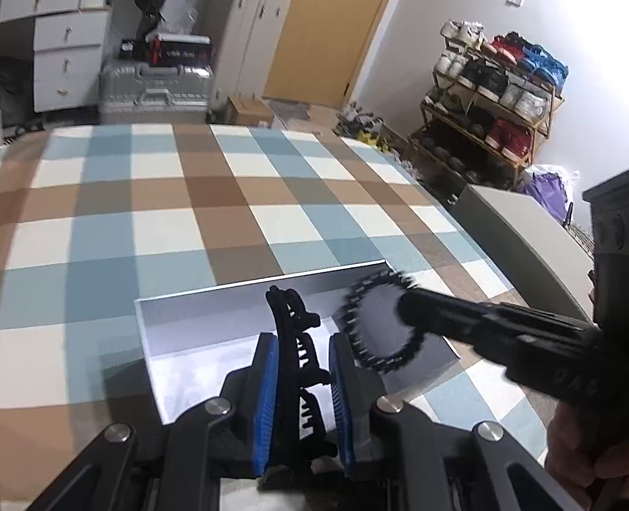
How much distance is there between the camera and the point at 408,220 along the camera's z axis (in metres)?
0.454

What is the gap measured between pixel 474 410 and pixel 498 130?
4.677 feet

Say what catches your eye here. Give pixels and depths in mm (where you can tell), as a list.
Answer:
- spiral tie (379,326)
- open grey box (195,326): 193 mm
- checked tablecloth (141,218): 288 mm
- table (383,223): 422 mm

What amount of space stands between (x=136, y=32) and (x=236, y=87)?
2.318ft

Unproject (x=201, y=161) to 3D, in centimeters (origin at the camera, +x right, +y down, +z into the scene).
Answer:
(-14.5, -12.2, 39.5)

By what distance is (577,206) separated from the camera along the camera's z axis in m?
1.154

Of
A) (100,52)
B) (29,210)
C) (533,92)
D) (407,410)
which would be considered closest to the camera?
(407,410)

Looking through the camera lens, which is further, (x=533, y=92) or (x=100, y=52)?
(x=533, y=92)

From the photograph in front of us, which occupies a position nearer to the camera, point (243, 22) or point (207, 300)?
point (207, 300)

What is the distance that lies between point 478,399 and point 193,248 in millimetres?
296

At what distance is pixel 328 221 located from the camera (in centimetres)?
38.5

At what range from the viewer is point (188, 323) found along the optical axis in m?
0.188

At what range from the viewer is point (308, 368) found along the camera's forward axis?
0.118 meters

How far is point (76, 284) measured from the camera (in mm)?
210

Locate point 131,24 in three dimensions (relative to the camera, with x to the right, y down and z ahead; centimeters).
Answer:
(-95.9, -124.4, 123.1)

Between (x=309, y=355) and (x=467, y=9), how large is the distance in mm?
2219

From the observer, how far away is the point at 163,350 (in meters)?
0.193

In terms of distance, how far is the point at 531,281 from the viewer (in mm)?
435
